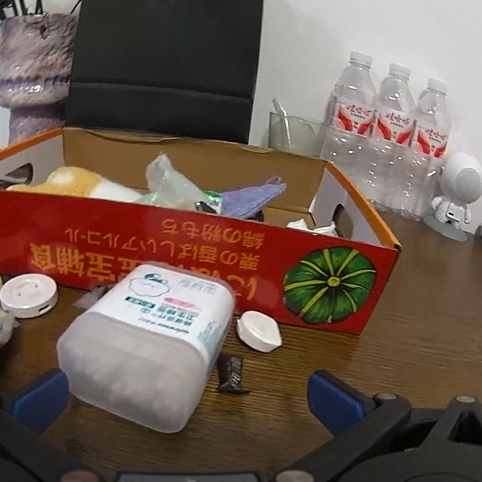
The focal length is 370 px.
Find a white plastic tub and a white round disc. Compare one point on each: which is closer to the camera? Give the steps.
White plastic tub: pixel (148, 340), depth ≈ 16.0 cm
White round disc: pixel (27, 296), depth ≈ 22.9 cm
Comparison: 16.0 < 22.9
Answer: white plastic tub
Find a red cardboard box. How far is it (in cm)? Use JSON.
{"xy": [138, 245], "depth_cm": 22.6}
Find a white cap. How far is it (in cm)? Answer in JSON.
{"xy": [258, 330], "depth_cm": 21.7}
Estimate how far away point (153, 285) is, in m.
0.195
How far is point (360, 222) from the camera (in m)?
0.273
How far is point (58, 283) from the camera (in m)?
0.254
